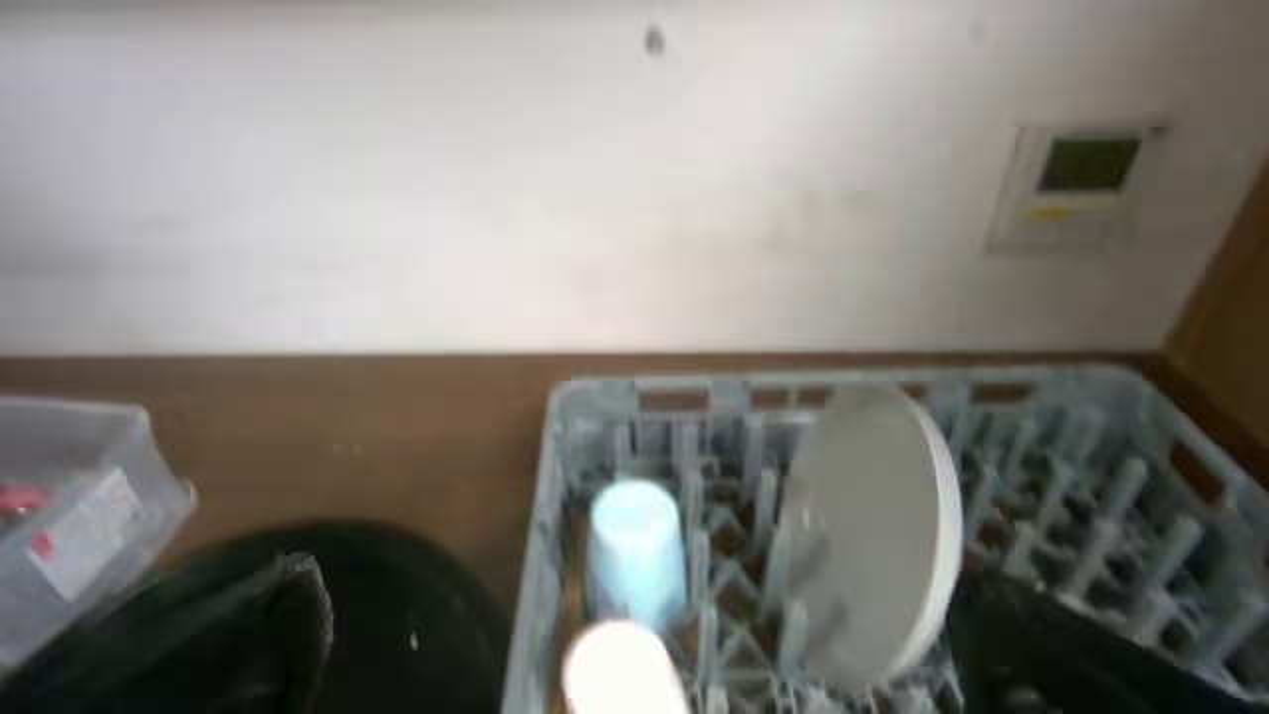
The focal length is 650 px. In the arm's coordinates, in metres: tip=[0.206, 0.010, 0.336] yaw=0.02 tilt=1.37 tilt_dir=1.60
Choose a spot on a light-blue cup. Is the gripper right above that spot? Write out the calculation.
Light-blue cup: at (637, 568)
Spot straight below the gripper: below the image
Offset right in the image ~ -0.005 m
Offset up in the image ~ 0.192 m
Image right, in the arm's axes = (cos(yaw), sin(yaw)) = (cos(0.02), sin(0.02)) = (1.000, 0.020)
Image up, in the arm's axes = (-sin(yaw), cos(yaw)) = (-0.020, 1.000)
Move = offset right * image right + offset up * image up = -0.005 * (1.000, 0.020) + 0.192 * (-0.020, 1.000) = (-0.009, 0.192) m
New position = tip + move = (0.206, 0.010) + (-0.009, 0.192) = (0.197, 0.202) m
Distance to move = sqrt((-0.009)**2 + 0.192**2) = 0.192 m
Lined up (within 0.02 m)? 0.192 >= 0.02, so no
